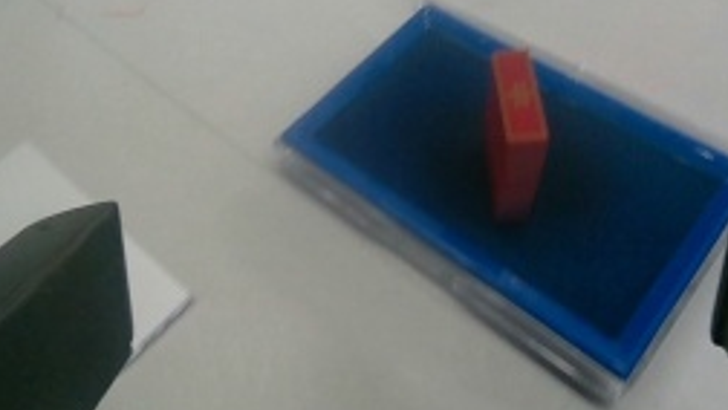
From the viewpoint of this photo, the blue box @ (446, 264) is 7.7in away.
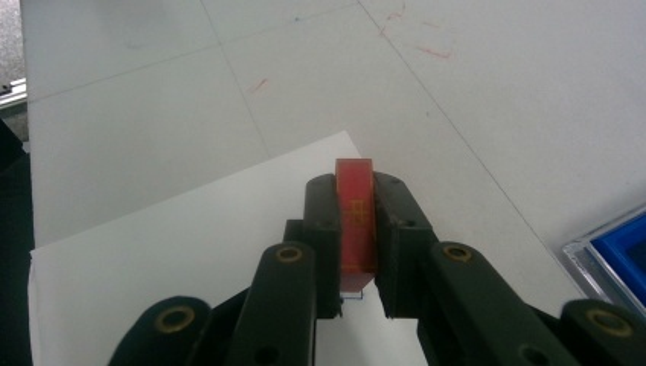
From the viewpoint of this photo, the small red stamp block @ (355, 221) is 3.6in away.
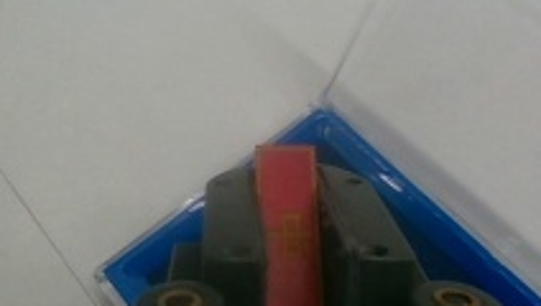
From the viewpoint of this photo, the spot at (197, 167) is 7.1in away.
